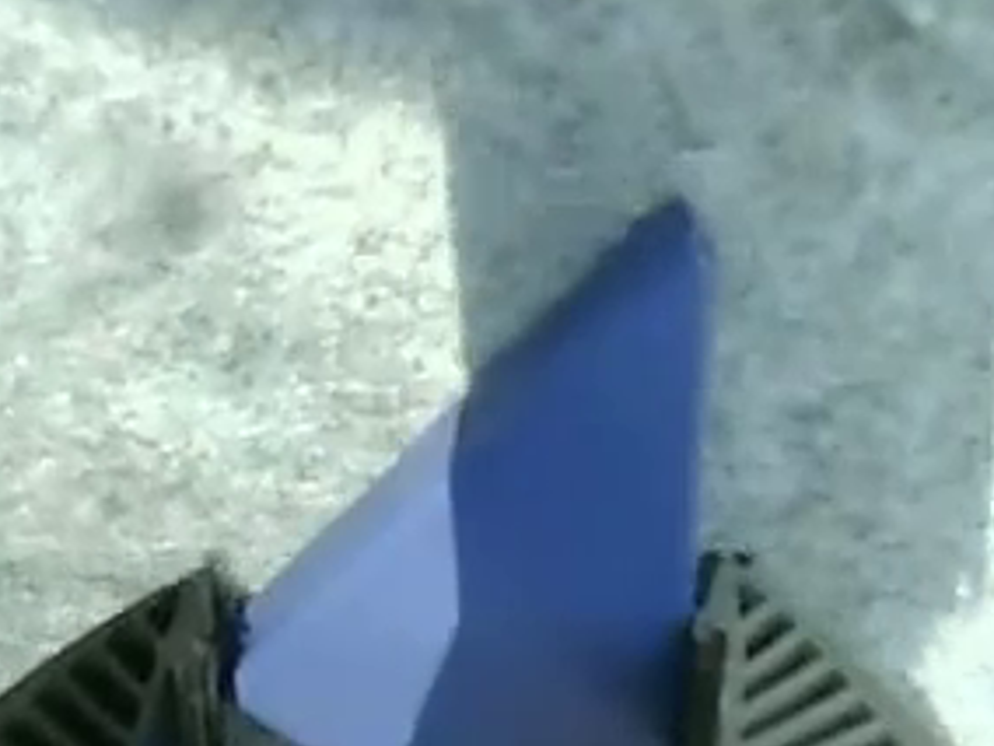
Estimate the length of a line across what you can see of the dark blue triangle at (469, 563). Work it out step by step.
Actual size: about 2.8 cm
Edge pixels: (298, 554), (693, 577)
Apparent size = sqrt((693 - 298)^2 + (577 - 554)^2) = 396 px
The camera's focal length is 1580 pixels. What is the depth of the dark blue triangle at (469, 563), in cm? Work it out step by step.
Distance from the camera = focal length * actual size / apparent size = 1580 * 2.8 / 396 = 11.2 cm
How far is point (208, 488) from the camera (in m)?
0.12
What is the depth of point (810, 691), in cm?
10.4
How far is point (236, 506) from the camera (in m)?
0.12
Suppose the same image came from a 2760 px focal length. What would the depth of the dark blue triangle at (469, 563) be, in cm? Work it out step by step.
Distance from the camera = focal length * actual size / apparent size = 2760 * 2.8 / 396 = 19.5 cm
